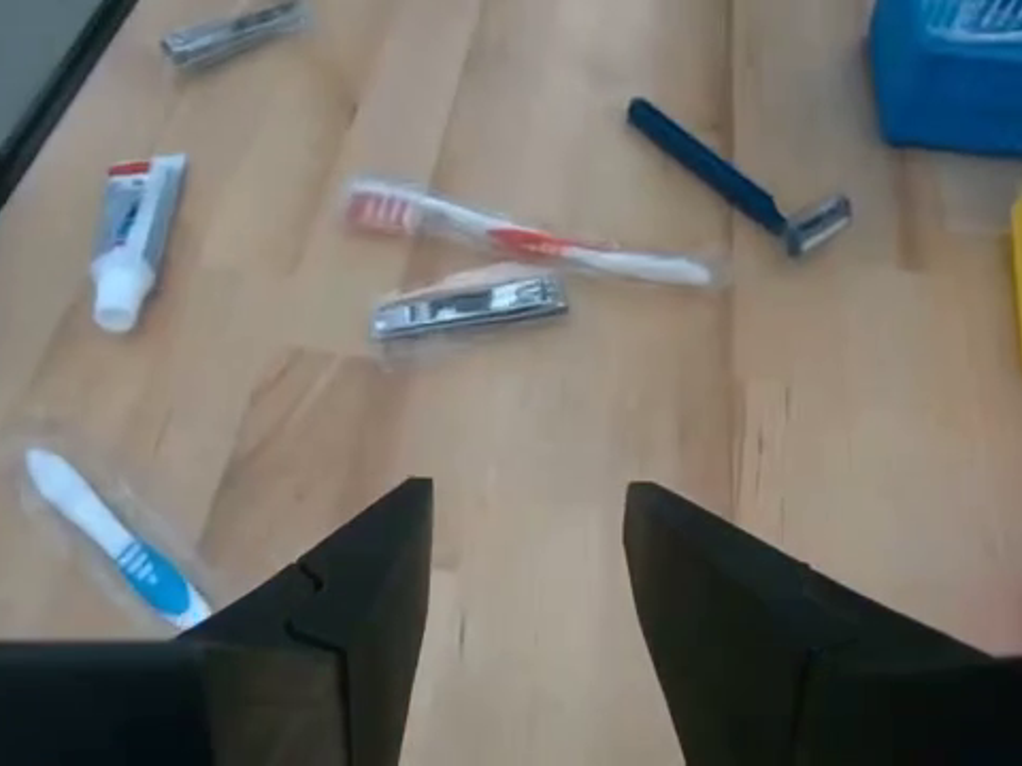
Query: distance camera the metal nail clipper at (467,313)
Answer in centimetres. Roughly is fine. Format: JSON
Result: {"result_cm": 27}
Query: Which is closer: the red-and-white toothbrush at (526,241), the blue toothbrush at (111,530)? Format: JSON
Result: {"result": "blue toothbrush"}
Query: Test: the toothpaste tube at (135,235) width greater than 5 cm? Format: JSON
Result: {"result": false}
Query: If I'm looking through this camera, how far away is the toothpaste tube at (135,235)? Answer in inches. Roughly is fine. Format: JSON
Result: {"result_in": 11}
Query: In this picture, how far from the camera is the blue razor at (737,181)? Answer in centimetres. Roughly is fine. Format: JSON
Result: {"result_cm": 30}
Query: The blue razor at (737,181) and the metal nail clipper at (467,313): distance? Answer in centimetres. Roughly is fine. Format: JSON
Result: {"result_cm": 14}
